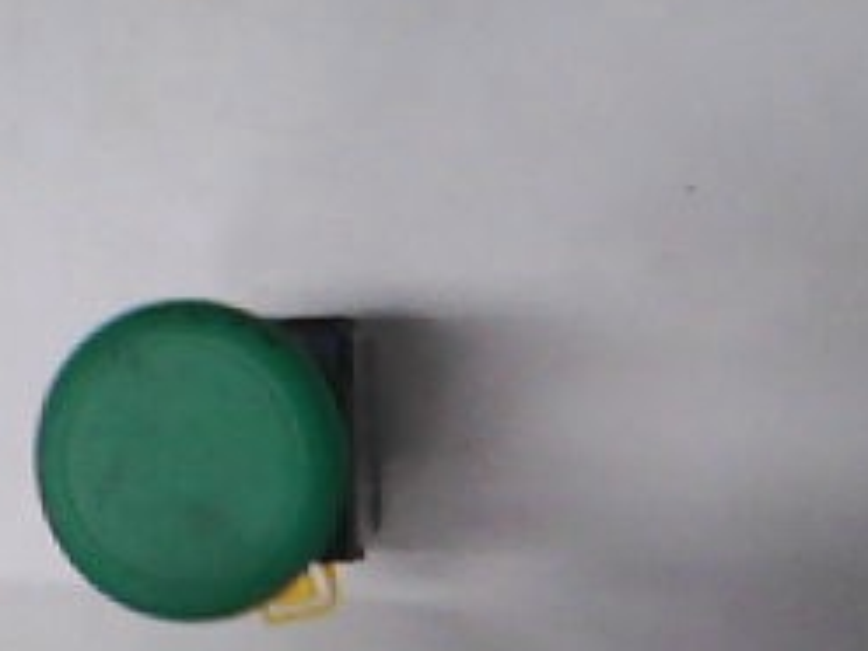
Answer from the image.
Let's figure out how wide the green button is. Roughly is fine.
4 cm
